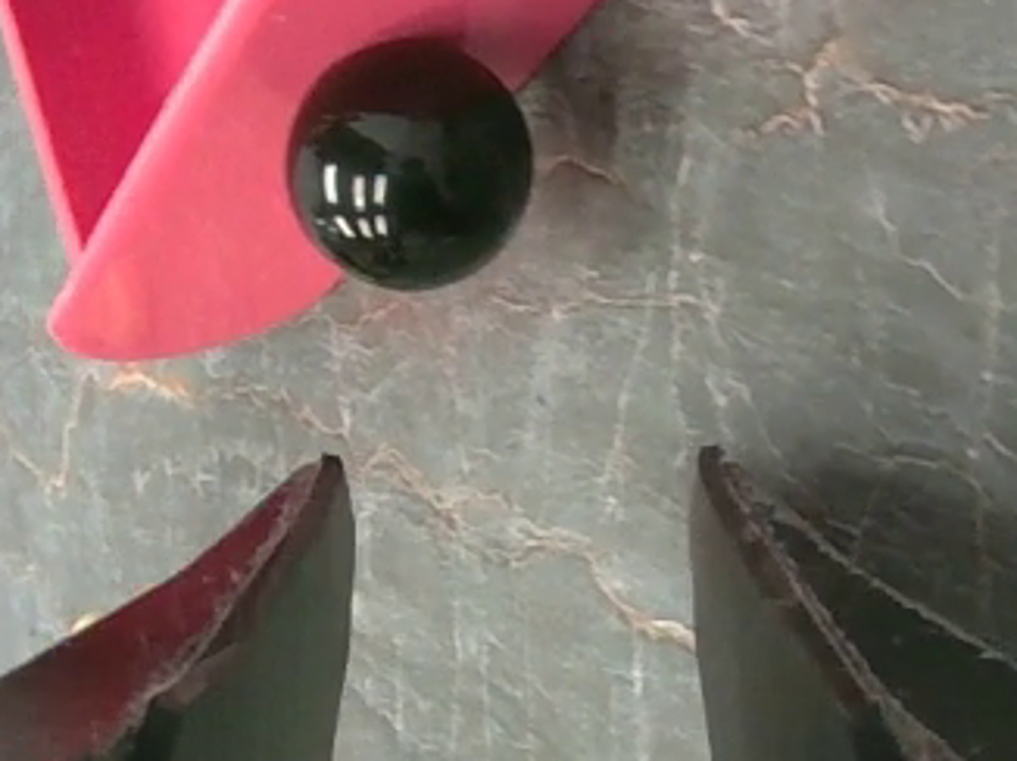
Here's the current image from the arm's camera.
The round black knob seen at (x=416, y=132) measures 2.8 centimeters across.
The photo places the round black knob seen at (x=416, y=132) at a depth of 15.2 centimeters.
